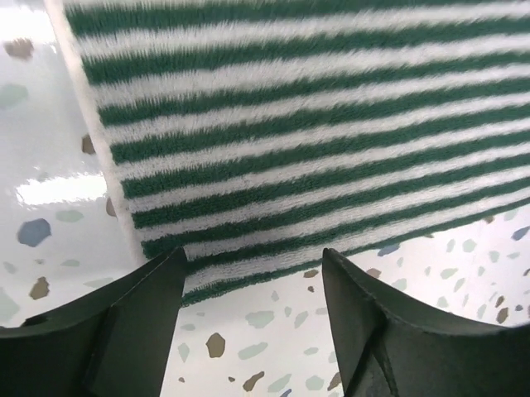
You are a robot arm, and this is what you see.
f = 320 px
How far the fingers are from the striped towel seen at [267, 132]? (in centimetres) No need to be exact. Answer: Approx. 7 cm
